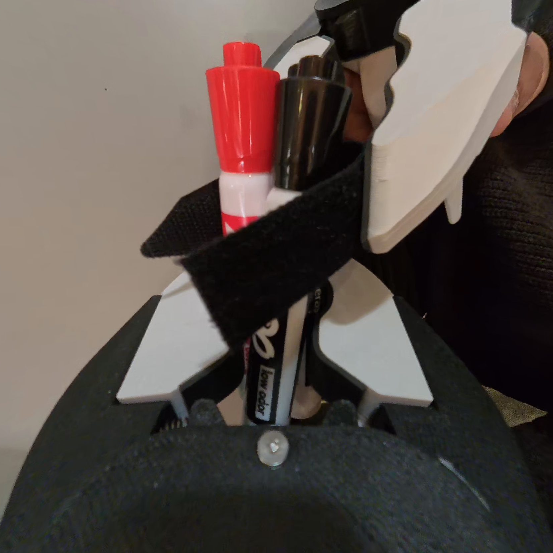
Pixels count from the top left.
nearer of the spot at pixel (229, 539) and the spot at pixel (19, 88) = spot at pixel (229, 539)
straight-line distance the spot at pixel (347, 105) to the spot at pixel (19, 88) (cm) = 19.5
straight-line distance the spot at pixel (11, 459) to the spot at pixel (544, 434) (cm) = 41.2
